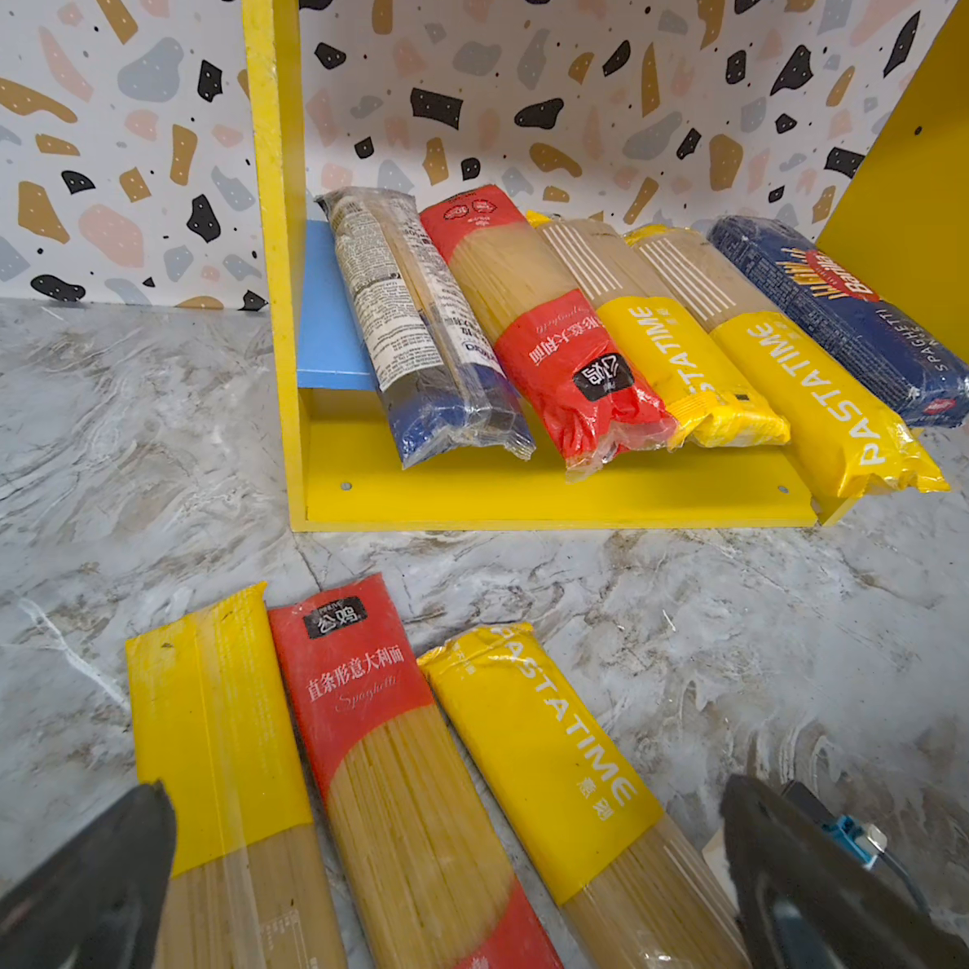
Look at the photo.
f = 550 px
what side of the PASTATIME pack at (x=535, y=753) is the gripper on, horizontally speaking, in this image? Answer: Left
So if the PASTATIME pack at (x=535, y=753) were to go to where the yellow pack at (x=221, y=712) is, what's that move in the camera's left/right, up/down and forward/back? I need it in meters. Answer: 0.180 m to the left; 0.027 m up; 0.013 m back
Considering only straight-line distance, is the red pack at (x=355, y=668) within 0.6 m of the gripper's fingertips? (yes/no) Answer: Yes
